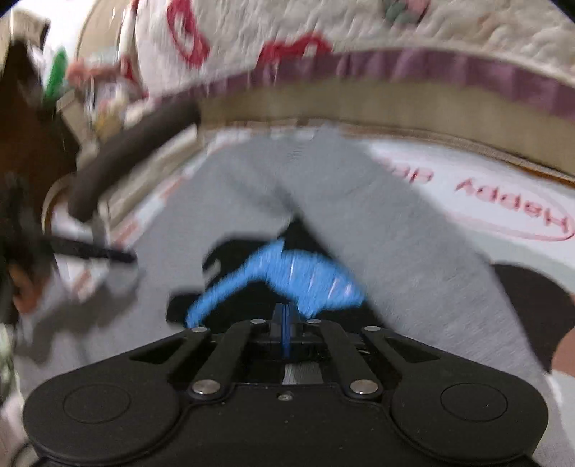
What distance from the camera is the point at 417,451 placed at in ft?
0.12

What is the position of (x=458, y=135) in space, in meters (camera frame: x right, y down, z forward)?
(0.244, -0.161, 0.294)

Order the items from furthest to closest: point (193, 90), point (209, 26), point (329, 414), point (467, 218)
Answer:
1. point (193, 90)
2. point (209, 26)
3. point (467, 218)
4. point (329, 414)

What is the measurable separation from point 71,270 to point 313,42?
2.038 feet

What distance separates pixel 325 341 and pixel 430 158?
30.2 centimetres

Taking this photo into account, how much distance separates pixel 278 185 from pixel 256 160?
9.6 centimetres

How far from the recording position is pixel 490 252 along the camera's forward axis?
15.6cm

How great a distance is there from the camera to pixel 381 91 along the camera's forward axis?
32.8 centimetres

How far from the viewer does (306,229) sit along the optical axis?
22.6 centimetres

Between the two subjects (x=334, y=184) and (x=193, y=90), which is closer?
(x=334, y=184)

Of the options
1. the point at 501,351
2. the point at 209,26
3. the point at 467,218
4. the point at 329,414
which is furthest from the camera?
the point at 209,26

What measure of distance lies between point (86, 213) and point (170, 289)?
1.010 ft

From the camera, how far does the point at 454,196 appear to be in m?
0.24

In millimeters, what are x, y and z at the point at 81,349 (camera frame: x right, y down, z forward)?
(-258, 125, 256)

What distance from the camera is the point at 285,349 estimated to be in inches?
3.72

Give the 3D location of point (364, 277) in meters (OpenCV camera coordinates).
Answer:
(0.055, 0.017, 0.176)

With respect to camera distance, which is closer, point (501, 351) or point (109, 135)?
point (501, 351)

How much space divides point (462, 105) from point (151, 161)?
55.1cm

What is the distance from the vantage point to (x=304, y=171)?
0.28 m

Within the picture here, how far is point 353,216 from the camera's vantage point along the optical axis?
215mm

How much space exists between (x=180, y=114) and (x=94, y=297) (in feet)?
1.33

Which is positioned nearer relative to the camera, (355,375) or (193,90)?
(355,375)

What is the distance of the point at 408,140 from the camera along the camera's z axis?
0.33 meters
